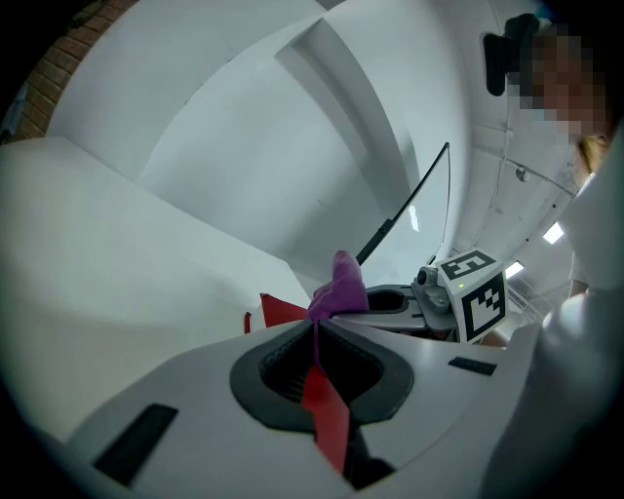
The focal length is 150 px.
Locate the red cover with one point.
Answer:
[328, 409]

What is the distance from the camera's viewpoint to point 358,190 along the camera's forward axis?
0.763 metres

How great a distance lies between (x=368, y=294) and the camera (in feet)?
0.637

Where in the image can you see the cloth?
(339, 287)

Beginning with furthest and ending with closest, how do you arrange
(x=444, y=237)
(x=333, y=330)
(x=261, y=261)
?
(x=444, y=237), (x=261, y=261), (x=333, y=330)

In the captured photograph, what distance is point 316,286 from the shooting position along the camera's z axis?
3.385 feet

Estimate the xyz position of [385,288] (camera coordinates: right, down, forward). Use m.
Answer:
(0.100, 0.056, 0.188)

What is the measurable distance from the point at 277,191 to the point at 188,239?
407 mm

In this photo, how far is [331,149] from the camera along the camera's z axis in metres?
0.575

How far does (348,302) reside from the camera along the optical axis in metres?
0.149

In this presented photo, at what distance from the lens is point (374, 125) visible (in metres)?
0.523

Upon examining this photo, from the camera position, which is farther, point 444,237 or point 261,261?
point 444,237

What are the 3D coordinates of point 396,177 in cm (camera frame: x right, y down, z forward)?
(48.7, -41.3, 74.7)

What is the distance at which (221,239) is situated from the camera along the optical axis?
33.6cm

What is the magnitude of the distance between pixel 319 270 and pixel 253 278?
2.214 ft

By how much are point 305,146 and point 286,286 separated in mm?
530

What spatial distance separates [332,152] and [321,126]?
125 mm

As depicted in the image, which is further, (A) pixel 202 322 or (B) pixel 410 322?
(A) pixel 202 322

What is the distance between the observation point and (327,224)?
0.785m
